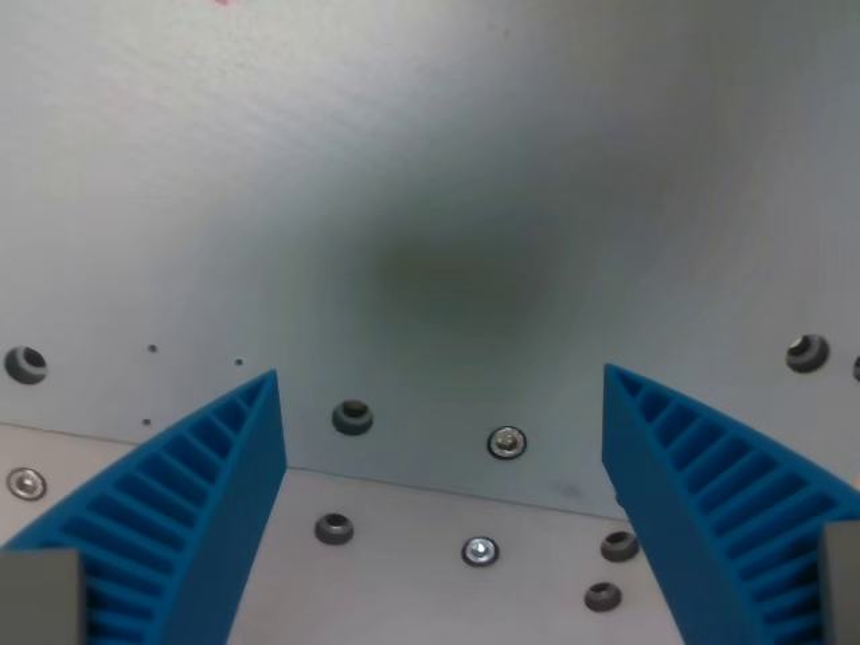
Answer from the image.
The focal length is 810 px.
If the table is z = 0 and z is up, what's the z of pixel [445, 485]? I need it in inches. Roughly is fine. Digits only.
0
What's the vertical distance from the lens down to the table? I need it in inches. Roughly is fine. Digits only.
12
